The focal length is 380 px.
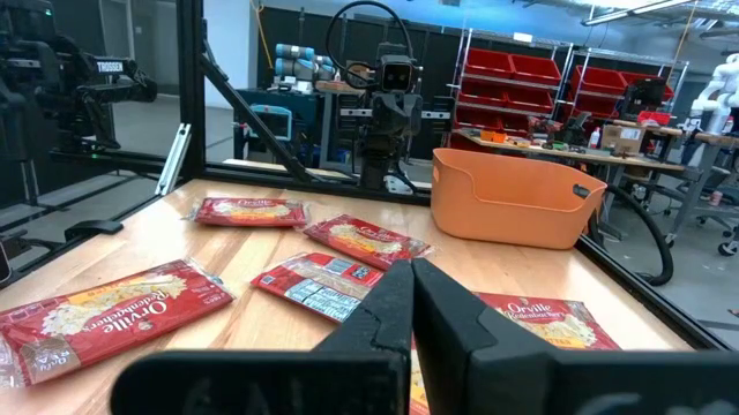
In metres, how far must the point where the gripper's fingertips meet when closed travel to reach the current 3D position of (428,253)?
0.437

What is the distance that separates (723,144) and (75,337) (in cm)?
377.1

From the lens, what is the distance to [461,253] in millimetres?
565

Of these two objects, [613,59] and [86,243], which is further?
[613,59]

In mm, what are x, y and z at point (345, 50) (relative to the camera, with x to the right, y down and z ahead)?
(-250, -1556, 3643)

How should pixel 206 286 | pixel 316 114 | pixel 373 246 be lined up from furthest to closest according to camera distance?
1. pixel 316 114
2. pixel 373 246
3. pixel 206 286

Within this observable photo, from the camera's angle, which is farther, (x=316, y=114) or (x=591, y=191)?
(x=316, y=114)

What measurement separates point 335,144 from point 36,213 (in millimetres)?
1961

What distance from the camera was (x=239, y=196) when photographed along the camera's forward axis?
0.669 m

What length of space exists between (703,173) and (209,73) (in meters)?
3.679

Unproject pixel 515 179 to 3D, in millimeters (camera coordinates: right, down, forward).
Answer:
(280, -58, 725)

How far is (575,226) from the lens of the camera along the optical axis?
0.591 m

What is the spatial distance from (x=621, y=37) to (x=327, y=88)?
3.636 m

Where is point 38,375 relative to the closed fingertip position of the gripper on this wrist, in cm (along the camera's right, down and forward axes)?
(-24.1, 9.7, 14.8)

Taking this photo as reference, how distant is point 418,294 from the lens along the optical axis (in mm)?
86

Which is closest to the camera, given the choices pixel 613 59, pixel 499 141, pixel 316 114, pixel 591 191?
pixel 591 191

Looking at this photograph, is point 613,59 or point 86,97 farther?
point 613,59

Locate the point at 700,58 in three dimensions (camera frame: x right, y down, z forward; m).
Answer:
(3.638, -1.674, 4.102)

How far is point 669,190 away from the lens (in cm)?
331.9

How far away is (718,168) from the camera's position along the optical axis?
2853 mm

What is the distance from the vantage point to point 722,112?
2.693 meters

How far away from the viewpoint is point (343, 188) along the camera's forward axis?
0.734 metres

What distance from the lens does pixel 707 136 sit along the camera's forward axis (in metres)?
2.757

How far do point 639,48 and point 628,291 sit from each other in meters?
4.908

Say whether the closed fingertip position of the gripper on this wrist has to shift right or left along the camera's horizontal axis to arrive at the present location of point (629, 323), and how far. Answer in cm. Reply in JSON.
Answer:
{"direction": "right", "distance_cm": 29.6}

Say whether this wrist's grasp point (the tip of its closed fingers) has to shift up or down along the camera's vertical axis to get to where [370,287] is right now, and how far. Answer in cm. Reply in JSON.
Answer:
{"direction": "down", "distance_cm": 6.6}

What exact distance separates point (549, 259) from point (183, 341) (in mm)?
511
